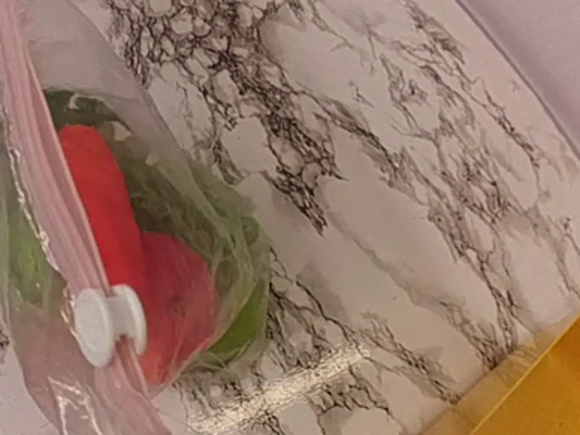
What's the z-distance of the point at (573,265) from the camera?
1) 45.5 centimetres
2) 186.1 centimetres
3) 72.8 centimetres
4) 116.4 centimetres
1)
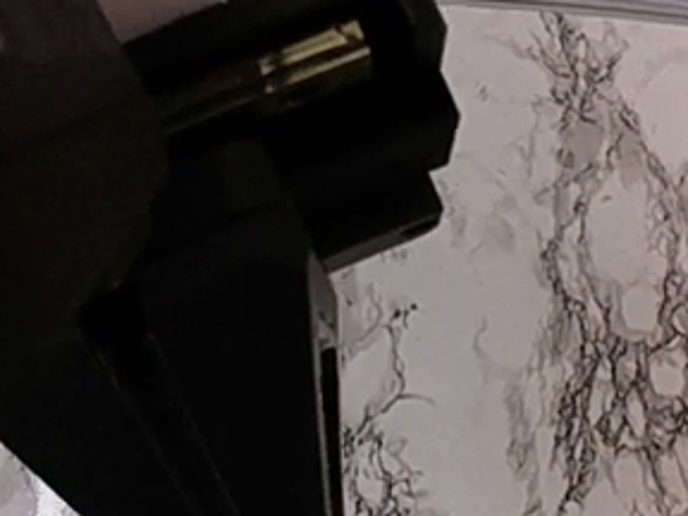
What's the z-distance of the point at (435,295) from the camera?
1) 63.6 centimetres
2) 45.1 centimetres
2)
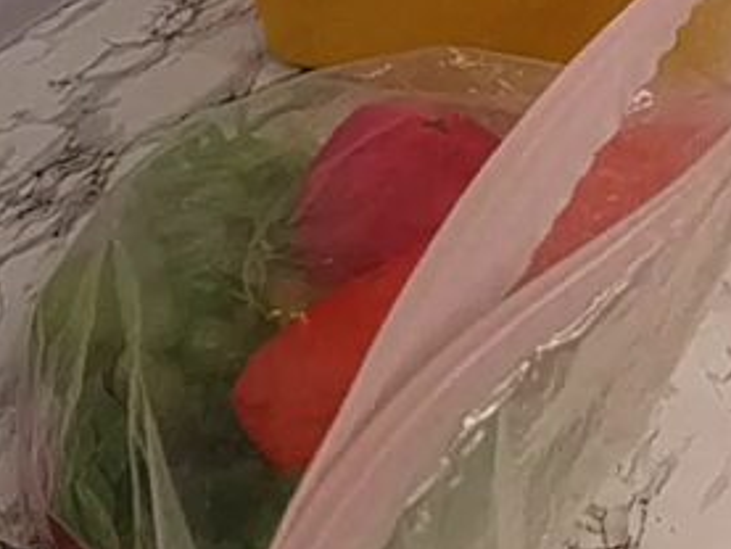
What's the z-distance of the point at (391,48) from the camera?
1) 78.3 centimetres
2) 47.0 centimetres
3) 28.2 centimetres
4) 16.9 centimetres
2)
